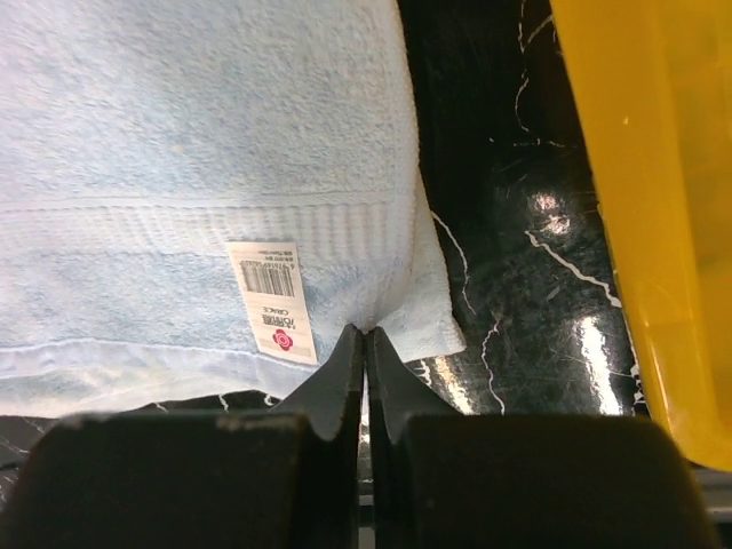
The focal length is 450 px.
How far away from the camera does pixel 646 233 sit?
0.075 meters

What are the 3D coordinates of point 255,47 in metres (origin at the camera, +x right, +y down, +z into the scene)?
(-0.032, -0.065, 0.125)

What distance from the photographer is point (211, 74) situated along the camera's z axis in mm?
132

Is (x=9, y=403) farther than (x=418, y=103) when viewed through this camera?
Yes

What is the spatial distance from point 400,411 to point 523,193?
0.087 meters

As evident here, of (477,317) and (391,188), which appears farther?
(477,317)

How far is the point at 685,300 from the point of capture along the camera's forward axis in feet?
0.264

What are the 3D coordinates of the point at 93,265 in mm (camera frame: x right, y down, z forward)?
(-116, -6, 185)

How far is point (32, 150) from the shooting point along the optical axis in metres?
0.159

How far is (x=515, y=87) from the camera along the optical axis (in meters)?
0.122

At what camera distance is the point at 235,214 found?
0.157m

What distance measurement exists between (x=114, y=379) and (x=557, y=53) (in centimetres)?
23.8

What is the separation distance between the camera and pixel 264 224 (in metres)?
0.156

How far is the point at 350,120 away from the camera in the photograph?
0.131 metres

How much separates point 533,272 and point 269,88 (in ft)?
0.337

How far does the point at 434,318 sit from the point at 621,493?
138 mm

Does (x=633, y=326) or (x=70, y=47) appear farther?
(x=70, y=47)

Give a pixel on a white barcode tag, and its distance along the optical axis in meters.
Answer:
(272, 300), 0.174 meters
